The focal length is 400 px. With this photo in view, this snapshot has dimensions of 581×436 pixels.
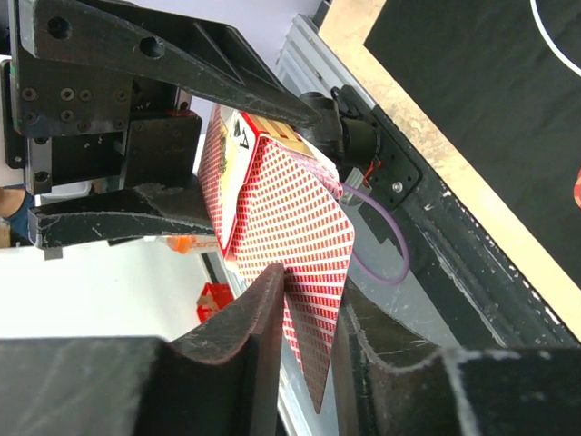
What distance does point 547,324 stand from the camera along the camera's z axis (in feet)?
1.21

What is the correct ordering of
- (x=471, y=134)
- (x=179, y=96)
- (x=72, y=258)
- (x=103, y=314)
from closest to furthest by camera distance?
(x=179, y=96) < (x=471, y=134) < (x=103, y=314) < (x=72, y=258)

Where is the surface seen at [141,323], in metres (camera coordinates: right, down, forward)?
(-0.925, 0.658, 2.475)

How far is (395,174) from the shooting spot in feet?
1.69

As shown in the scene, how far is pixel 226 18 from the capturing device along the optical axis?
64.7 centimetres

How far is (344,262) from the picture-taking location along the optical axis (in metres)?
0.11

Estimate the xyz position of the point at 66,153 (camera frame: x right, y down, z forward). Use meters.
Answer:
(-0.113, -0.032, 0.203)

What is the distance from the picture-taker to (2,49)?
21.4 centimetres

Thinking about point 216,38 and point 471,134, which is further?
point 471,134

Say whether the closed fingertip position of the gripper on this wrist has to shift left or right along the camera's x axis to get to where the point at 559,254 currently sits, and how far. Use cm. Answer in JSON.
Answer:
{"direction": "right", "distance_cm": 25.1}

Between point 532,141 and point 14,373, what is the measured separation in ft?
1.45

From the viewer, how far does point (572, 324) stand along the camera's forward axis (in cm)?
35.3

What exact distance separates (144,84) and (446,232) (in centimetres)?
36.9

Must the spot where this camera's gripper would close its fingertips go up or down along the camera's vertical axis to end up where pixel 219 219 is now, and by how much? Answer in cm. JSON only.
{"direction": "up", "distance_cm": 2.7}

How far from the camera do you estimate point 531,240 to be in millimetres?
381

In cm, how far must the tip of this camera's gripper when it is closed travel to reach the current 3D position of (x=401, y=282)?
40.1

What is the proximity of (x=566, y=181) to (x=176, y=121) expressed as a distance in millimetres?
345

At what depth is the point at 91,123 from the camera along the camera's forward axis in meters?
0.19

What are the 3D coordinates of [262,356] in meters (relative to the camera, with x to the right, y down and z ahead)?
(-0.005, 0.027, 0.077)

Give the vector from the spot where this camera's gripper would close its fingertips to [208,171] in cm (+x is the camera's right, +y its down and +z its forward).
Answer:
(-5.1, -5.5, 7.9)

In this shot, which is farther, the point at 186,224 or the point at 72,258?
the point at 72,258

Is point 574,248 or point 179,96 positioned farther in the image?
point 574,248

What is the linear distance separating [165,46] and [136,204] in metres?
0.09

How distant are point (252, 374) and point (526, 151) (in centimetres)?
40.8

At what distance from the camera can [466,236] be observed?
1.442 ft

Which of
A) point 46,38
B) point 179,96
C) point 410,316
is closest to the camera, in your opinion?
point 46,38

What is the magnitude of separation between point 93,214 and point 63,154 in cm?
3.4
